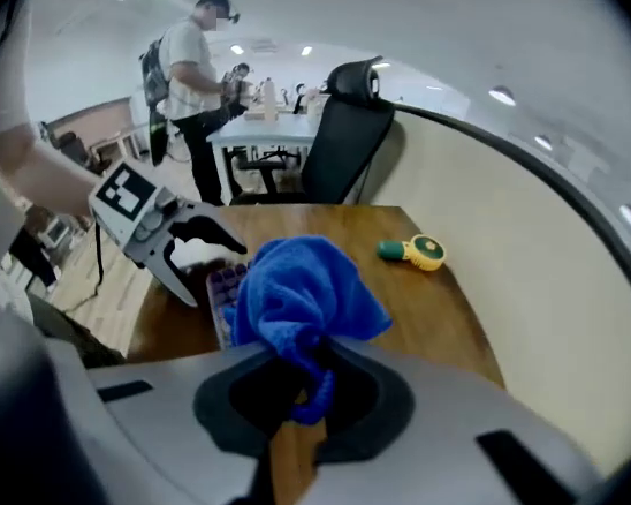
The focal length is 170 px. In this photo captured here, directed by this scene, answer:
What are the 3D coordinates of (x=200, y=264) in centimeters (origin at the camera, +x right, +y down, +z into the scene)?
(-21.2, 2.4, 28.6)

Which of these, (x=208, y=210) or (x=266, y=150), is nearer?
(x=208, y=210)

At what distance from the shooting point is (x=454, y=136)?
292mm

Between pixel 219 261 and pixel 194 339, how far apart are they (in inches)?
5.67

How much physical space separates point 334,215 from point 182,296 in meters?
0.359

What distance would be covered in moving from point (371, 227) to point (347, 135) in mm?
406

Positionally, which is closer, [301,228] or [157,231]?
[157,231]

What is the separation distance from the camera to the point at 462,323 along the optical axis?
257 millimetres

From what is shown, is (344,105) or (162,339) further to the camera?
(344,105)

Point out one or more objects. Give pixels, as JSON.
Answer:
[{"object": "soft cloth", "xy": [299, 293]}]

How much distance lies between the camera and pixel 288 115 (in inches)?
59.65

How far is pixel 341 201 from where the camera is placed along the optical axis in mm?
616

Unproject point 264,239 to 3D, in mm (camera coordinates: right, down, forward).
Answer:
(-105, -27, 345)

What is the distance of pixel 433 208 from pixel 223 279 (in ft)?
1.604

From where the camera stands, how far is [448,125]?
0.306 meters

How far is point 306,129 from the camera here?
1086mm

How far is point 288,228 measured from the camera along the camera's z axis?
37.5cm

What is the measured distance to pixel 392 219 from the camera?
0.447m
